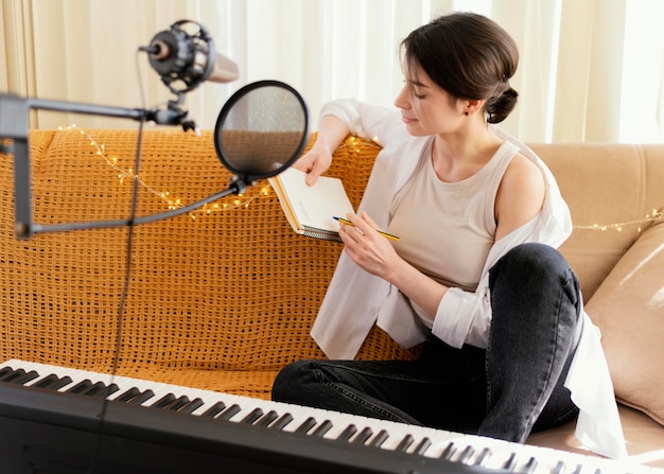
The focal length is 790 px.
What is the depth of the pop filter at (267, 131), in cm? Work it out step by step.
Edge pixels: (261, 80), (261, 179)
Physical span ≈ 12.2 cm
Span in pixels = 179 - 80 = 99 px
Distance from the camera = focal length * physical span / span in pixels = 790 * 12.2 / 99 = 97.4 cm
